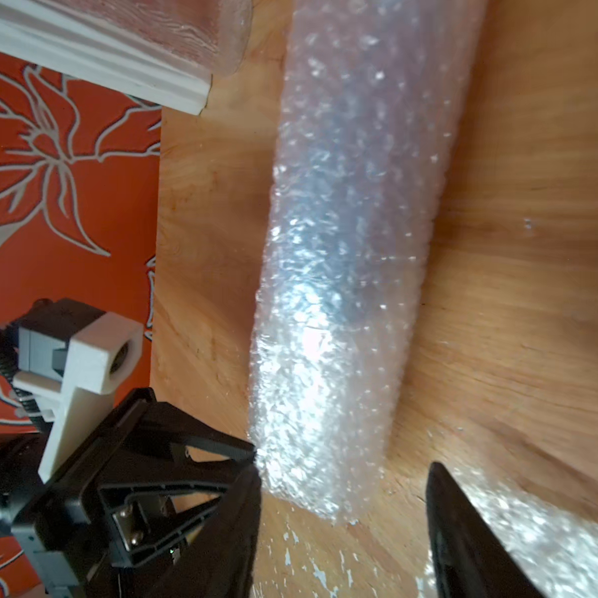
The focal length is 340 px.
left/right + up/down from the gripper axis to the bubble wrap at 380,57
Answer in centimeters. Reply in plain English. To line the gripper up with the bubble wrap at 380,57 in its own frame, it should move 1.1 cm to the right and 10.4 cm up.
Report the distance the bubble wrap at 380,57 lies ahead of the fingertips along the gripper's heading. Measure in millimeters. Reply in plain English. The fingertips would draw even with the bubble wrap at 380,57 after a forward move of 75 mm.
